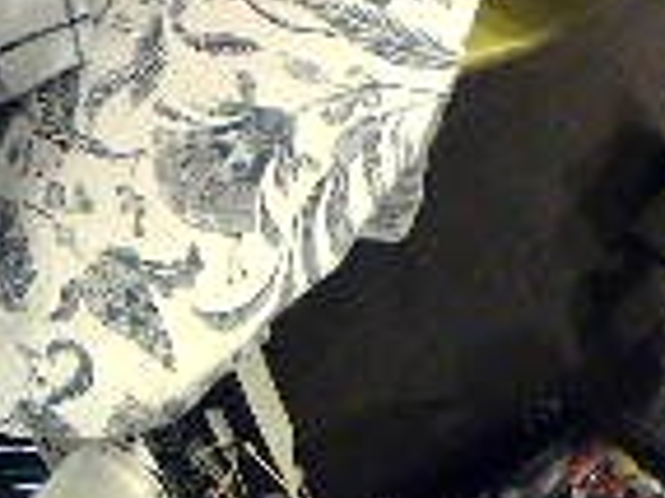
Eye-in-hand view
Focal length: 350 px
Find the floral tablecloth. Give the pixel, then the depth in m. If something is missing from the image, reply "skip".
(318, 76), 0.205 m
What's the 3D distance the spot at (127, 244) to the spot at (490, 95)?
The direct distance between the spot at (127, 244) and the spot at (490, 95) works out to 1.092 m.
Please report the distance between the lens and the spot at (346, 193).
From the look of it, the spot at (346, 193) is 0.210 m from the camera.
